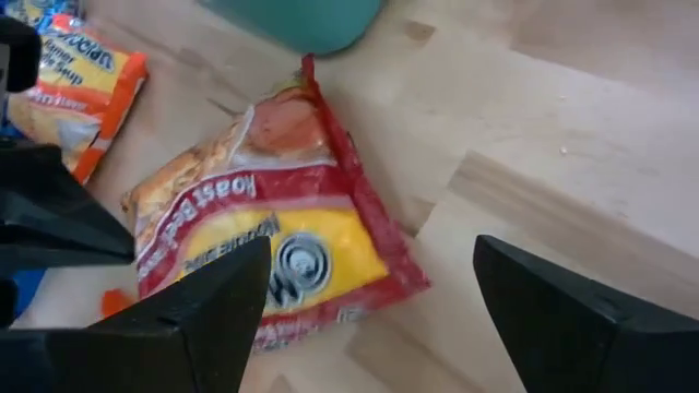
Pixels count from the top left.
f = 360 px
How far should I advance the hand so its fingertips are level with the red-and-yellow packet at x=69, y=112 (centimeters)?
About 16.5 centimeters

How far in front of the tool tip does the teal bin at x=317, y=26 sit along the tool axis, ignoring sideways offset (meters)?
About 0.081 meters

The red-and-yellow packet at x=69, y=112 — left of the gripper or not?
Yes

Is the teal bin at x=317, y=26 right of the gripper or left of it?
Left

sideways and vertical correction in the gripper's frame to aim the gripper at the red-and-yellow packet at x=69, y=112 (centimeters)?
Left by 21.2 centimeters, up by 2.2 centimeters

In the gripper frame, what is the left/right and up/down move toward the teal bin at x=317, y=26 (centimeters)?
Left by 2.5 centimeters, up by 7.0 centimeters

